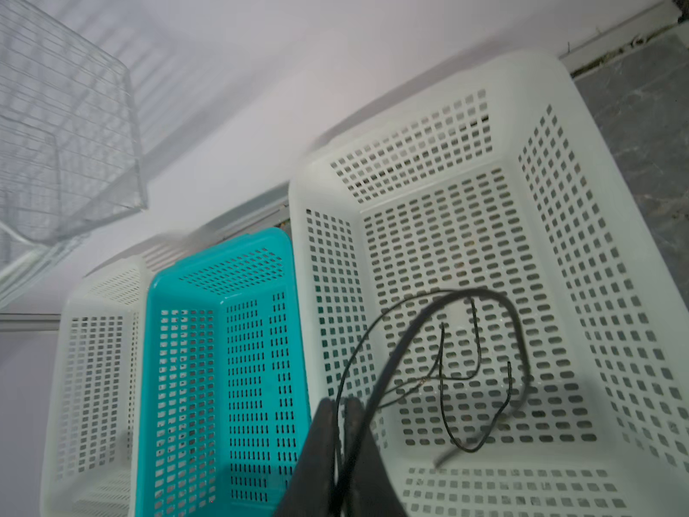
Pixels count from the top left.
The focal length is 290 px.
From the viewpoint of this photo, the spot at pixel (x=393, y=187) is 0.358 metres away.
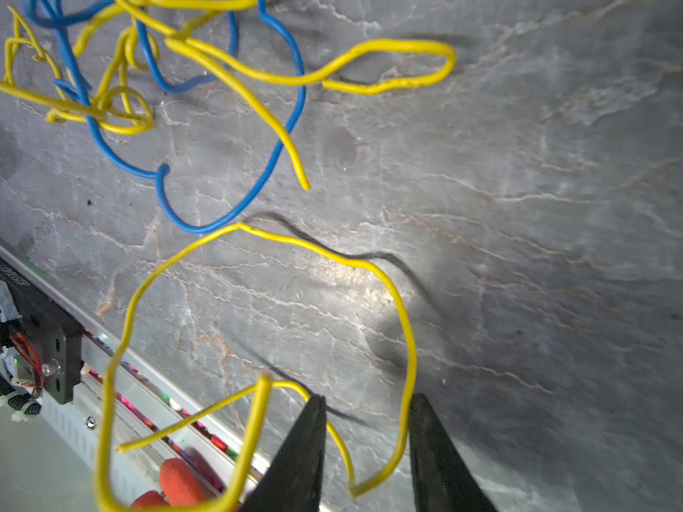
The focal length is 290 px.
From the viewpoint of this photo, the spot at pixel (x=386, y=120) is 0.101 metres away.
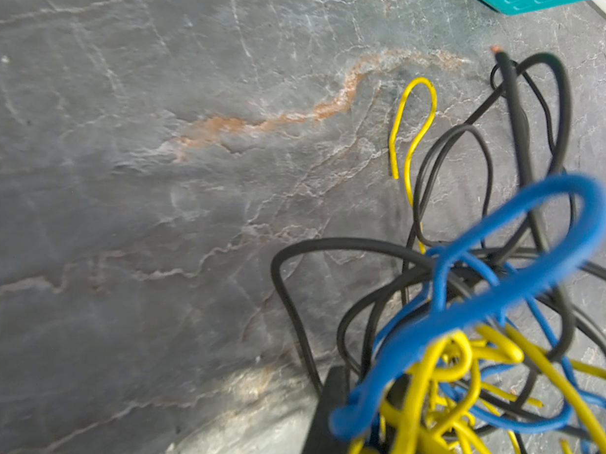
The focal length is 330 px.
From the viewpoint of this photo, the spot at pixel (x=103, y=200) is 0.111 metres away.
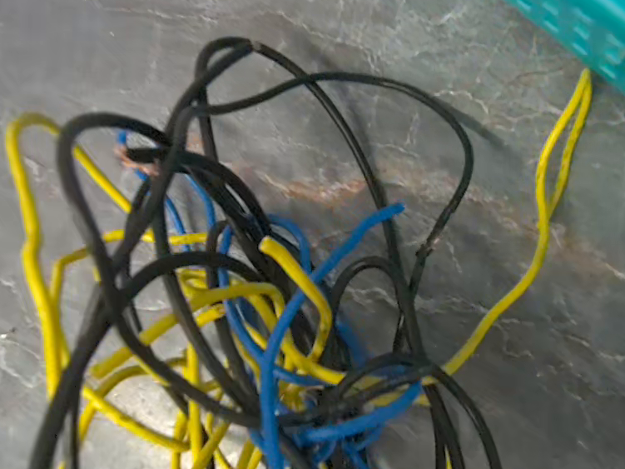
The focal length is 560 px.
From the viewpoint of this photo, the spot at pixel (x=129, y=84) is 0.226 metres away.
